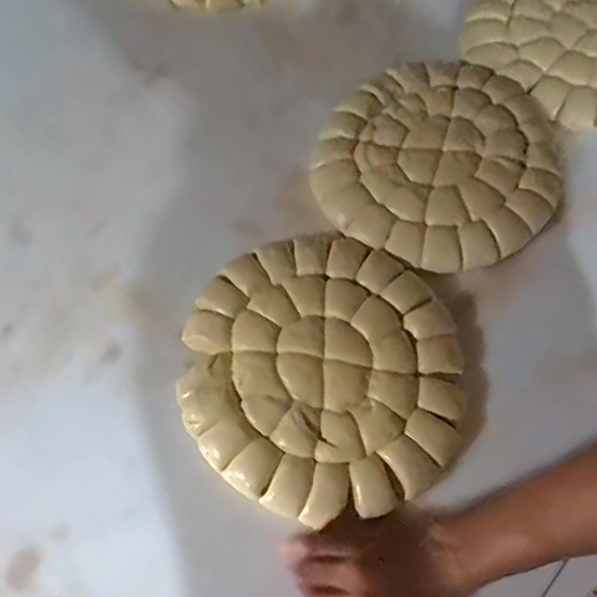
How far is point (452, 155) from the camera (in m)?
0.597
